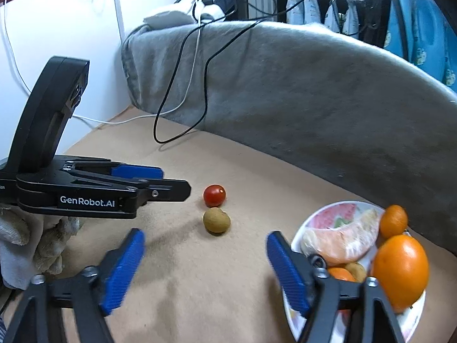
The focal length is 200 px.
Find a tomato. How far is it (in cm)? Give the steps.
Position in the image: (214, 194)
Edge pixels: (203, 196), (225, 194)
Apparent size = √((225 - 203)² + (196 - 194)²) = 22 px
Physical size ≈ 2.5 cm
Distance from the camera = focal length × physical size / apparent size = 200 × 2.5 / 22 = 22.7 cm
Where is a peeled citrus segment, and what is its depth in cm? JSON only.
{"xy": [342, 245], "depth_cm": 13.7}
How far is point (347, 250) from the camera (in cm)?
13.4
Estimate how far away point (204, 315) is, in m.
0.137
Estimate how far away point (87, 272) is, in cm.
6.7
